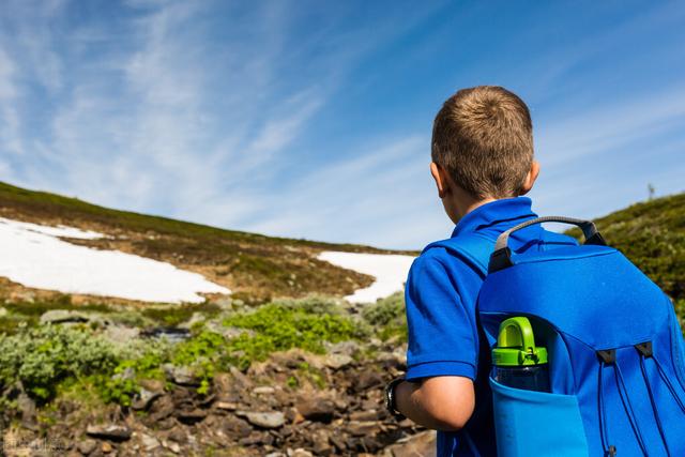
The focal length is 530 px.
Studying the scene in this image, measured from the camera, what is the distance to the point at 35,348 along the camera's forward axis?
7.90 meters

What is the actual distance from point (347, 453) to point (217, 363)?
2720mm

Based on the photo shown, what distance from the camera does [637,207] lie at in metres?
34.5

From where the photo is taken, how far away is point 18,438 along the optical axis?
661 cm

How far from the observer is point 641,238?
17.3 meters

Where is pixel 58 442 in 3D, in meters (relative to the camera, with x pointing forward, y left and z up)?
(6.59, 3.55, -2.67)

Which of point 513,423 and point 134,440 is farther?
point 134,440

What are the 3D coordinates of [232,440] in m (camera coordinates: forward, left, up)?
(7.23, 1.50, -2.90)

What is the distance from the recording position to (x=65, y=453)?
6461mm

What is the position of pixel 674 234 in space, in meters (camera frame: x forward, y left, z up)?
(16.81, -10.58, -0.20)

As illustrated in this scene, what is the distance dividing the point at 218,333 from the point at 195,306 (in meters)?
14.2

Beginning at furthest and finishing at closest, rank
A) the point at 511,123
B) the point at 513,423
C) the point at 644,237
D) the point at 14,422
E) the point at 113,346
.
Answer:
the point at 644,237, the point at 113,346, the point at 14,422, the point at 511,123, the point at 513,423

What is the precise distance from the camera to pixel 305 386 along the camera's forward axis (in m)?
8.70

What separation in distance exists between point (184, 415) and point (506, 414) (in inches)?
264

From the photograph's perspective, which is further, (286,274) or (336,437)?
(286,274)

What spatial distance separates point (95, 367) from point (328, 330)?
4687mm

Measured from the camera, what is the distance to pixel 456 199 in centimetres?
205

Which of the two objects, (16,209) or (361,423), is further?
(16,209)

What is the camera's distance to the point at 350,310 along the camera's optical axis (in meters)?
17.4

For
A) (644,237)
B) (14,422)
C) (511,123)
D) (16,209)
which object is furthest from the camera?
(16,209)

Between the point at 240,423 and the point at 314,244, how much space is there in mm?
62953

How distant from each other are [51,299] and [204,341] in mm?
18080

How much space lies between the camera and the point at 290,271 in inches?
1518
